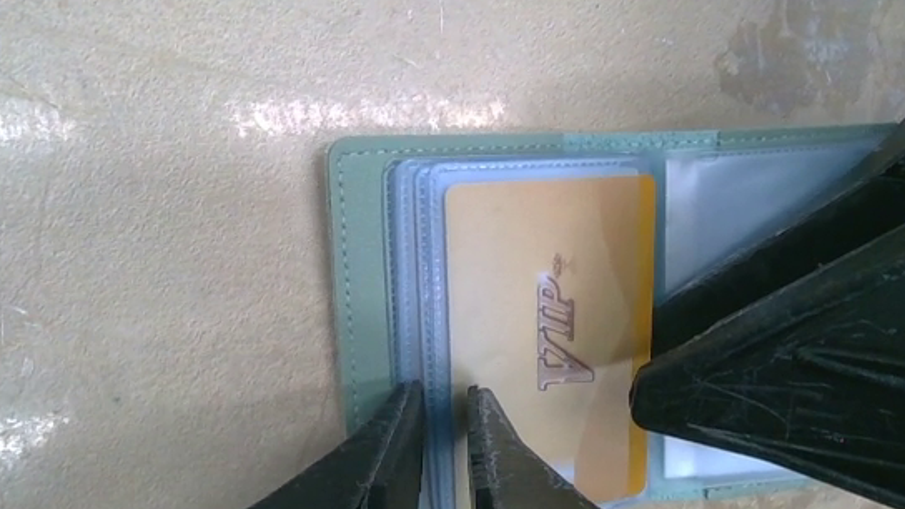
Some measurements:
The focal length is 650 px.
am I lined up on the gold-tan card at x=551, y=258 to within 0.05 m yes
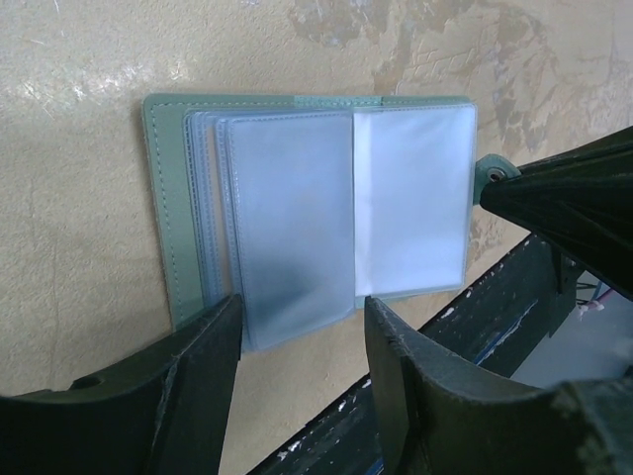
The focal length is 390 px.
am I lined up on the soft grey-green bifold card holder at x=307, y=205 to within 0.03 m yes
